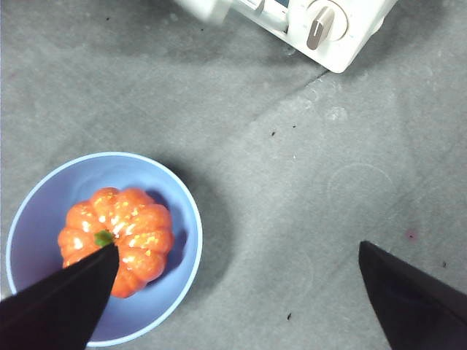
**Is the orange pumpkin closer to the image's left edge than to its right edge?**
yes

**Stitching this image onto the right end of a panorama, would the orange pumpkin sit nearer the stitch line than the far edge?**
yes

